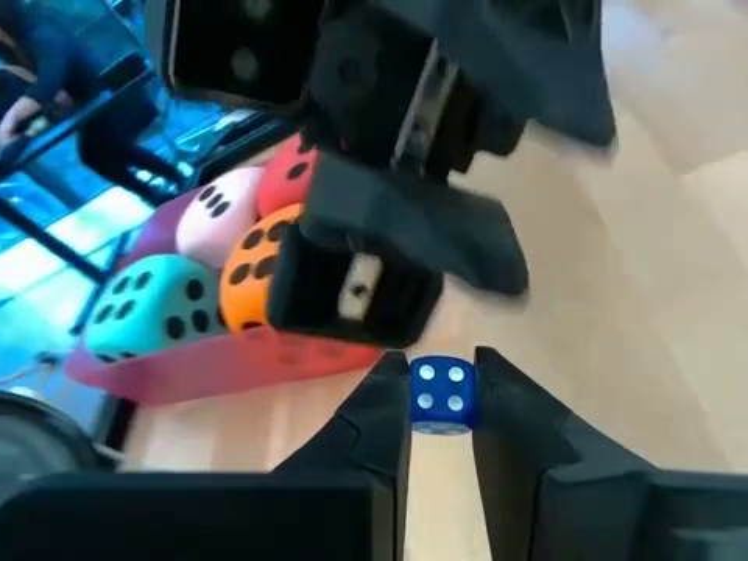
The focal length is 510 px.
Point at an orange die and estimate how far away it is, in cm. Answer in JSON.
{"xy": [251, 264], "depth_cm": 30.8}
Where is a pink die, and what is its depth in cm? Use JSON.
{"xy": [220, 215], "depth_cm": 37.3}
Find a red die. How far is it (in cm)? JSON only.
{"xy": [285, 181], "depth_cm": 35.4}
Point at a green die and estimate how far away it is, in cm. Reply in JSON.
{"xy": [158, 304], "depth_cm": 34.9}
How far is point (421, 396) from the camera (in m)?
0.095
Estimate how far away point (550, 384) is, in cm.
25.8
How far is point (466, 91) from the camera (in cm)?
14.4
